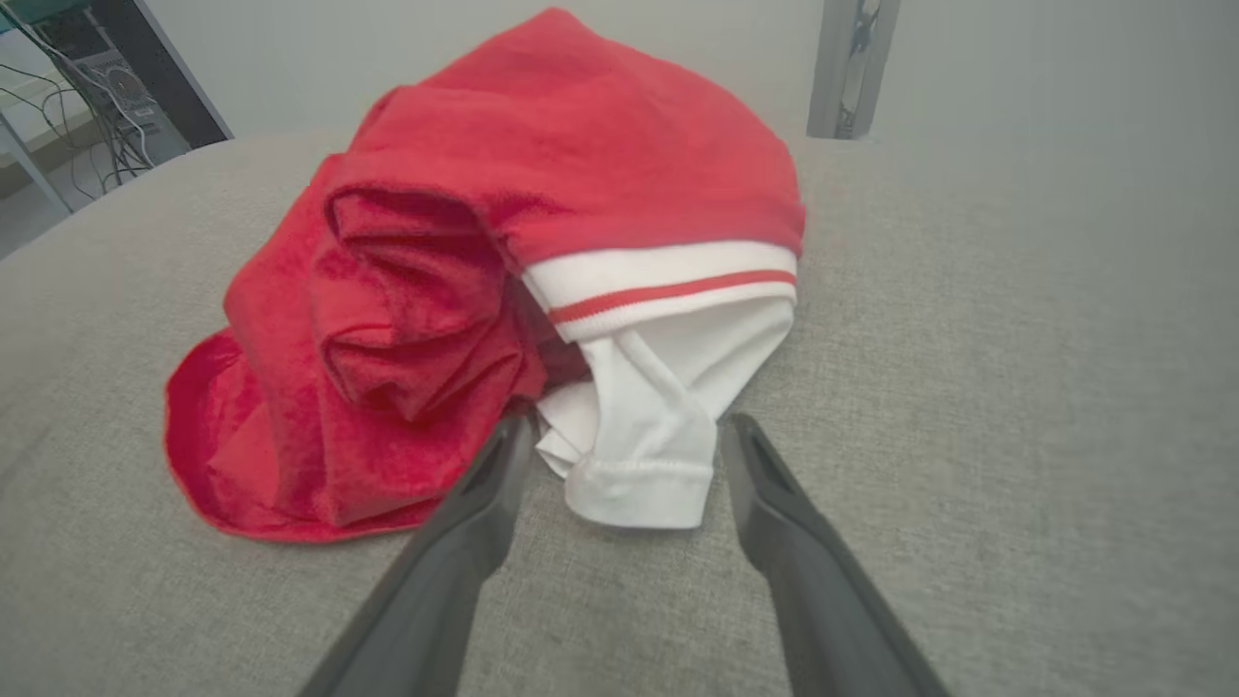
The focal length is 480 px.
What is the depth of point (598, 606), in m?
0.13
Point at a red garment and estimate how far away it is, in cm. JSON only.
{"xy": [565, 148], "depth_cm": 10.8}
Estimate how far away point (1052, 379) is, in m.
0.16
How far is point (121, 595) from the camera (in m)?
0.15
